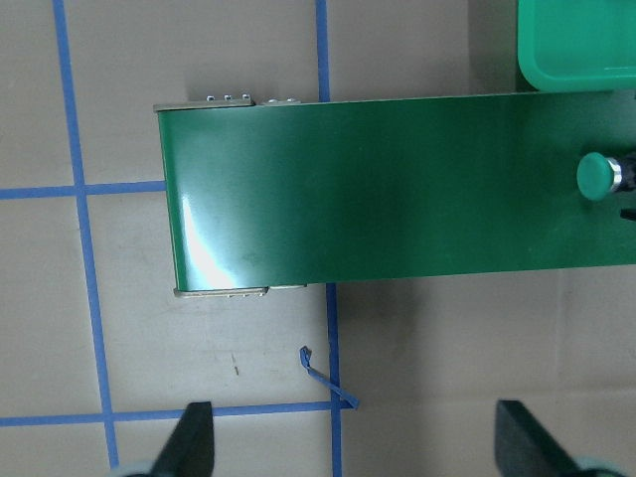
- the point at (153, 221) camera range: 0.452 meters
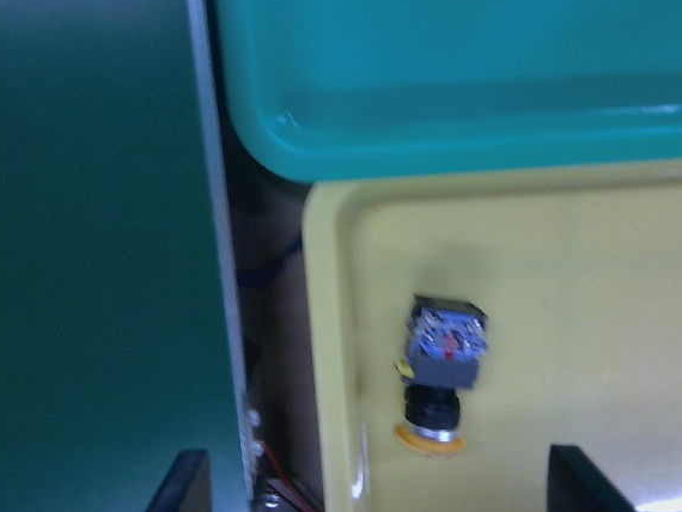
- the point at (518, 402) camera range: 0.309 meters
